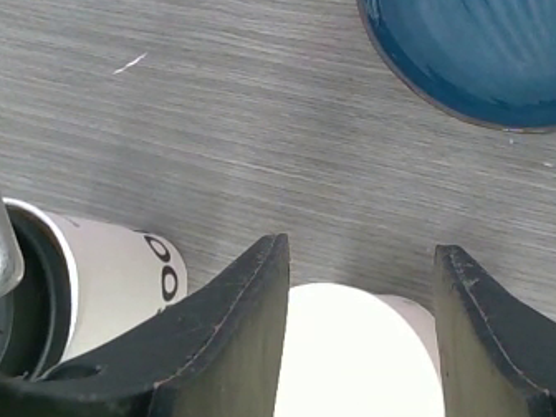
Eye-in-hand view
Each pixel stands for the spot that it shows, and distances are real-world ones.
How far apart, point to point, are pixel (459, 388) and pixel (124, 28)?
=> 36.3 centimeters
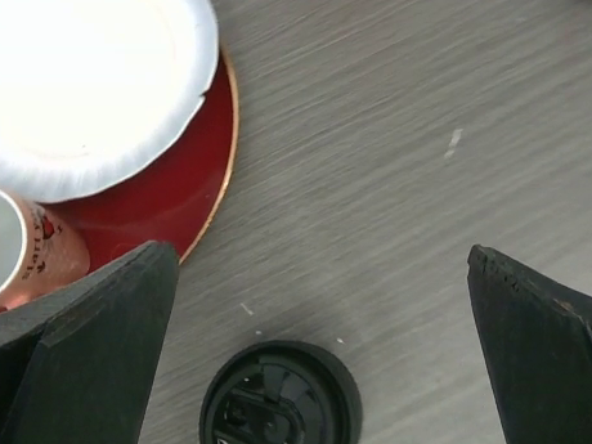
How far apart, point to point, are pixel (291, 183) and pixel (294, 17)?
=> 13.6 centimeters
